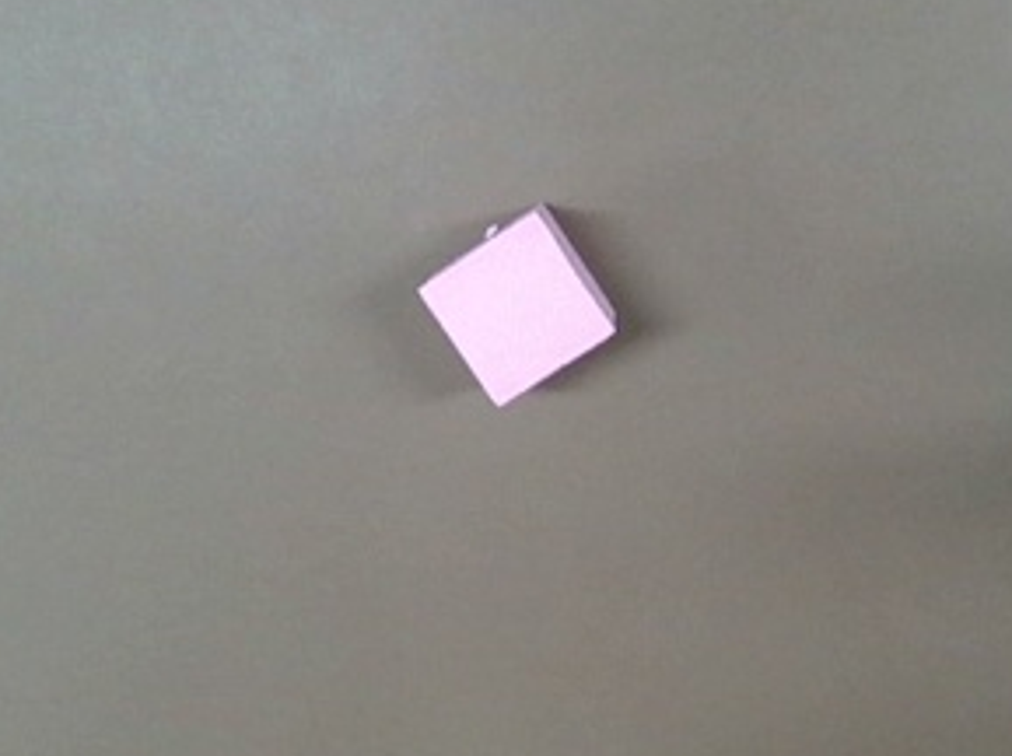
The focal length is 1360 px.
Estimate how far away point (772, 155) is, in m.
0.608
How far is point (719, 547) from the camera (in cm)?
64.1
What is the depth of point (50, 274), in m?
0.623
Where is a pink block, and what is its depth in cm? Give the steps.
Location: (520, 306)
Endpoints: (452, 348), (584, 262)
Size in pixels = sqrt((584 - 452)^2 + (348 - 262)^2) = 158 px
Physical size ≈ 6.5 cm
Distance = focal length * physical size / size in pixels = 1360 * 6.5 / 158 = 55.9 cm
